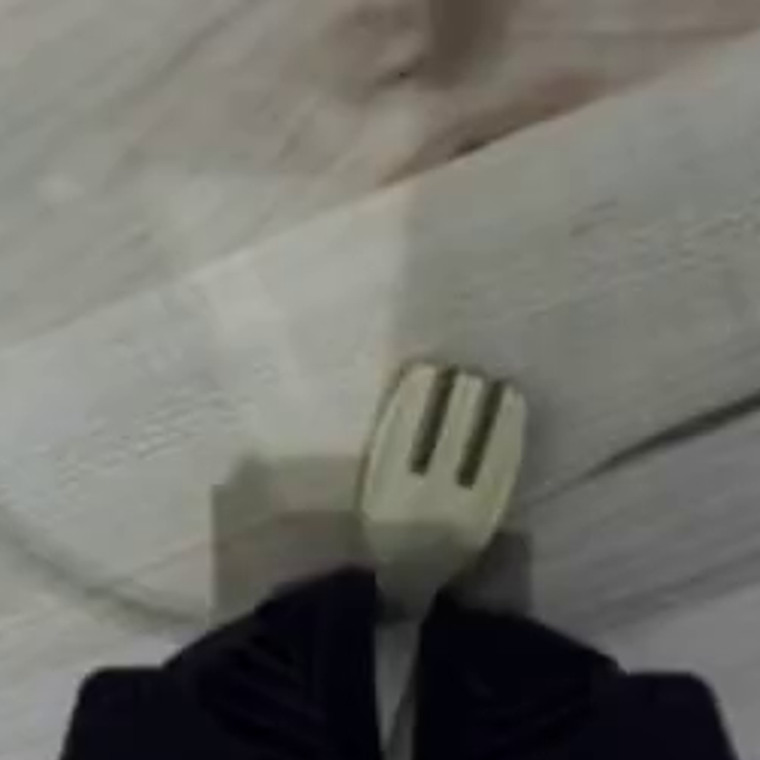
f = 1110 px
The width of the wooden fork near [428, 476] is 27 mm.
